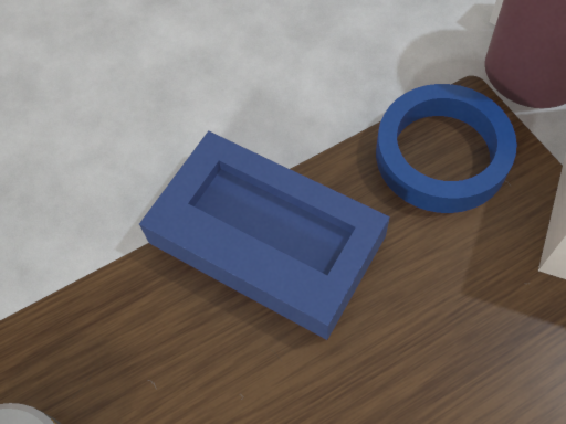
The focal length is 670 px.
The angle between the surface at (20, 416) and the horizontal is 1°.
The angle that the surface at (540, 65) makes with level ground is 89°.
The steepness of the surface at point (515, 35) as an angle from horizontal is 89°.
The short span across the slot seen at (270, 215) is 0.04 metres.
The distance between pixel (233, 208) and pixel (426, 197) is 0.14 metres.
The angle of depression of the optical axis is 63°.
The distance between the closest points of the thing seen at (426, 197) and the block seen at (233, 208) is 0.03 metres.
